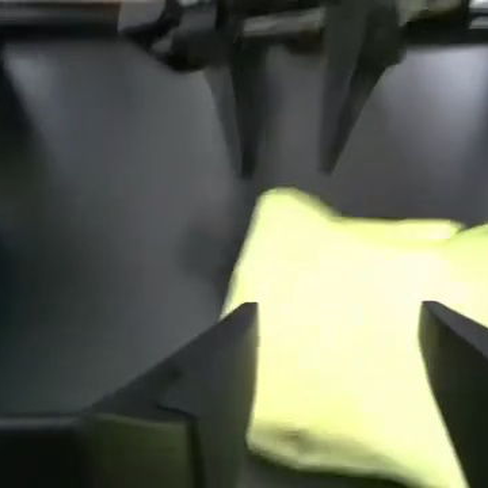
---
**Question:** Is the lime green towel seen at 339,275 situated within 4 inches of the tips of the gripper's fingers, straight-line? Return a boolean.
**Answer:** False

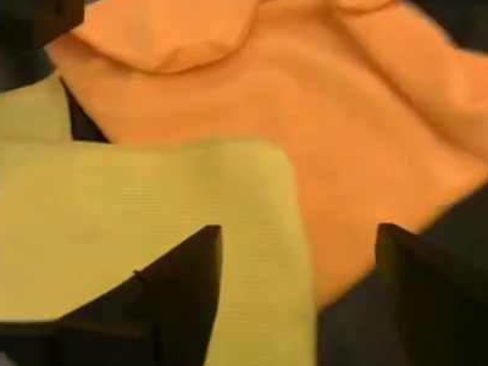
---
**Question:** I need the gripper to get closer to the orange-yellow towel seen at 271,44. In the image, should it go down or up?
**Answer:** up

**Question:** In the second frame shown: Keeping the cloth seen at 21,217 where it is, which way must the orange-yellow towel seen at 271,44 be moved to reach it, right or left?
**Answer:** left

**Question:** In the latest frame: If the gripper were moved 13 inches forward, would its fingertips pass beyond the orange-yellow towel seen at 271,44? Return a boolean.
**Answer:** True

